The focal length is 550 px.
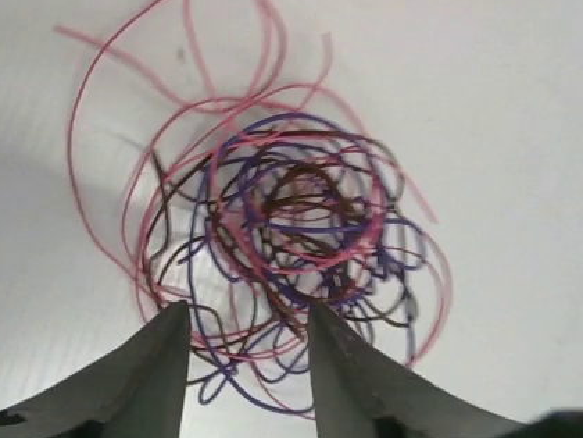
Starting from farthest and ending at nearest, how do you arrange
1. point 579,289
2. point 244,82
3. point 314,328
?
point 579,289 → point 244,82 → point 314,328

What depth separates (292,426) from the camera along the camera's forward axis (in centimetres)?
27.2

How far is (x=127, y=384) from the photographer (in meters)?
0.084

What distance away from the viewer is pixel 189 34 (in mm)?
231

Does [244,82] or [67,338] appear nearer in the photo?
[67,338]

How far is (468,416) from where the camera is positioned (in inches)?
2.82

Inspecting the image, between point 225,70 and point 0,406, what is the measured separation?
171mm

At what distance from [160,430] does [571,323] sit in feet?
1.097

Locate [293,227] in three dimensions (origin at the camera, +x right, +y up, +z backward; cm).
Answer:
(-0.1, -0.4, -23.8)

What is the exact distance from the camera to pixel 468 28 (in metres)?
0.301

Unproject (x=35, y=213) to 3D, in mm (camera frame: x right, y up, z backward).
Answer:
(-104, 2, -208)

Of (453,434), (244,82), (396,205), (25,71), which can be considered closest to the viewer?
(453,434)

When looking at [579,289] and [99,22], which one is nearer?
[99,22]

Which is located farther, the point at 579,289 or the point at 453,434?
the point at 579,289

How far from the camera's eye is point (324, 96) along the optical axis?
0.264m

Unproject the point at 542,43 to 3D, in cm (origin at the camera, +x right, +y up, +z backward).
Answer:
(14.2, 10.0, -32.7)

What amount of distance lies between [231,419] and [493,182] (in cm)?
19.6

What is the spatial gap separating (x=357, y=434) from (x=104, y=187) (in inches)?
6.76

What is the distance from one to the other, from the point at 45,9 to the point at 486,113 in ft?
0.754

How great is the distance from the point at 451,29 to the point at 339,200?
0.120m

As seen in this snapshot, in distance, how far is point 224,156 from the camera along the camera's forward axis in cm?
23.7

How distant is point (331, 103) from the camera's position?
26.6 cm

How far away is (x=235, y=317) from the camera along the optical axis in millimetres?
251
